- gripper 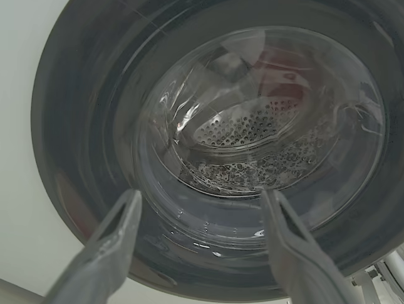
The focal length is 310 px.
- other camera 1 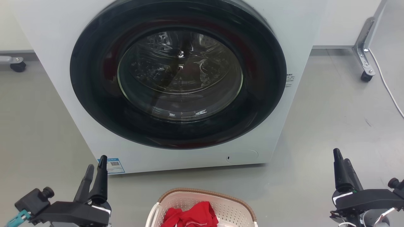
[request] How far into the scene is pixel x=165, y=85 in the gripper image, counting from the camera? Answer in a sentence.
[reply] From the look of it, pixel x=165, y=85 in the gripper image is 31.3 centimeters from the camera.
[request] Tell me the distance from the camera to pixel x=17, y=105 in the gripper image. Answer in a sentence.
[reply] Along the camera's viewing axis, pixel x=17, y=105 in the gripper image is 29.6 centimeters out.
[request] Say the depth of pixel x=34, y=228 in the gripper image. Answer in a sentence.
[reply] Seen from the camera, pixel x=34, y=228 in the gripper image lies at a depth of 39.3 centimeters.
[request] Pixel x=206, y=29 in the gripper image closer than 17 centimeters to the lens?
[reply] no
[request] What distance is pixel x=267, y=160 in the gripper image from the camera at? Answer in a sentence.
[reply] The camera is separated from pixel x=267, y=160 in the gripper image by 40.3 centimeters.
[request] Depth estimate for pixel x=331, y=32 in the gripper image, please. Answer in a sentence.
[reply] Looking through the camera, pixel x=331, y=32 in the gripper image is about 27.3 centimeters away.
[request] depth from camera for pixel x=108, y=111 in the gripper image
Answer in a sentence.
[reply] The depth of pixel x=108, y=111 in the gripper image is 30.0 centimeters.
